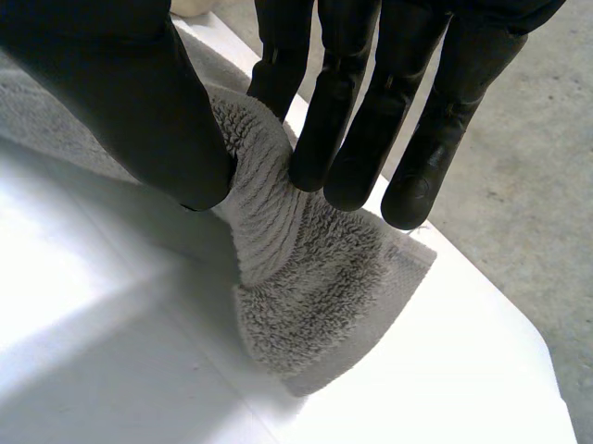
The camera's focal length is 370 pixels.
Operator: Give the 3D distance separating the surface at column 229, row 357 and the surface at column 565, row 332. Answer in cm.
Robot: approximately 64.4 cm
Operator: what depth is the surface at column 513, row 163 at
Answer in cm.
Robot: approximately 58.1 cm
Operator: What distance is the surface at column 565, row 332 from the camera at, in cm?
Robot: approximately 61.1 cm
Operator: So how far is the surface at column 513, row 163 from the surface at column 376, row 158, in cm?
Robot: approximately 56.6 cm
Operator: depth of the surface at column 229, row 357
Answer in cm.
Robot: approximately 21.8 cm
Operator: Could you tell me how far apart the surface at column 521, row 235 and the surface at column 433, row 366 really are, in cm?
Robot: approximately 38.1 cm
Operator: the camera and the surface at column 376, row 158 less than 7 cm apart?
Robot: no
Operator: What depth does the camera see the surface at column 521, row 235 at, in cm?
Robot: approximately 60.3 cm
